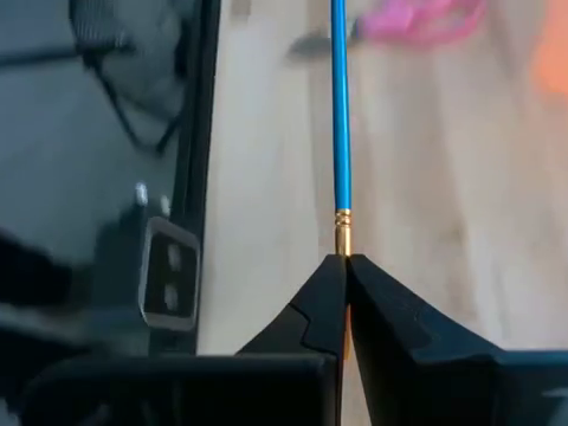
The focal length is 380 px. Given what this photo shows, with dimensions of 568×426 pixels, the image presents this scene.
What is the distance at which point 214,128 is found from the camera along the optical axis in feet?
0.81

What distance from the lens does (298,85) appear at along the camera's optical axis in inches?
9.64

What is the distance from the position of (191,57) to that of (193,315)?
177 millimetres

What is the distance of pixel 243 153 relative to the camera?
0.24m

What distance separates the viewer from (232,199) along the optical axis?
0.745 ft

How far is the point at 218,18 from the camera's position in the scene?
281mm

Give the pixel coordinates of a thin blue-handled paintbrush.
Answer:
[341,107]

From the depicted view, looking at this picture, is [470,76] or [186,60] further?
[186,60]

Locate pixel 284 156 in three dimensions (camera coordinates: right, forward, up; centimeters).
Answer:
(0.1, 22.9, 3.3)

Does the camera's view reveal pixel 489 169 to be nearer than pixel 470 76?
Yes

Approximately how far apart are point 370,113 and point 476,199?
0.08 meters

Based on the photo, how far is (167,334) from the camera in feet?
0.60

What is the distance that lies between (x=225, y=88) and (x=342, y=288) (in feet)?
0.68

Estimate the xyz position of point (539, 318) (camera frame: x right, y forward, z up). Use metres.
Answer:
(0.119, 0.170, -0.049)

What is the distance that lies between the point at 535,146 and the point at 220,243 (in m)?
0.18

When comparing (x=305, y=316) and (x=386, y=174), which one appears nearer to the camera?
(x=305, y=316)

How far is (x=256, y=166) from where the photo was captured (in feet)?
0.76

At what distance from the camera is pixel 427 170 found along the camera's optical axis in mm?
207
